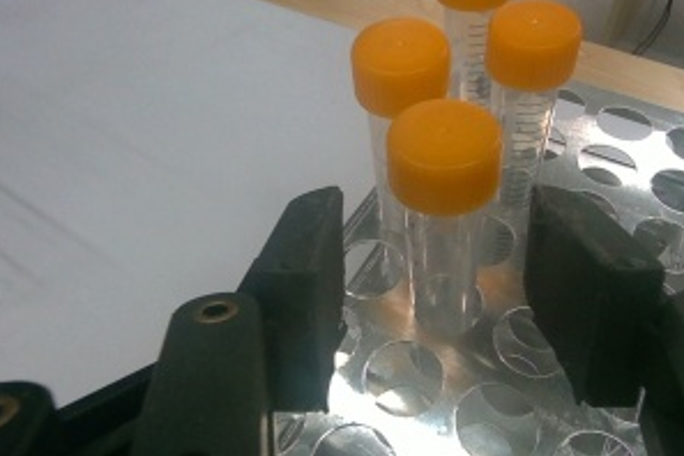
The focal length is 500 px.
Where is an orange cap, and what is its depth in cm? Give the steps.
Position in the image: (443, 134)
Edge pixels: (444, 100), (444, 215)
Apparent size = 215 - 100 = 115 px
True size ~ 2.1 cm
Depth = focal length * true size / apparent size = 500 * 2.1 / 115 = 9.1 cm
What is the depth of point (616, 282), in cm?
7.4
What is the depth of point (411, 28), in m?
0.10
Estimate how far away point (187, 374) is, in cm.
6.0
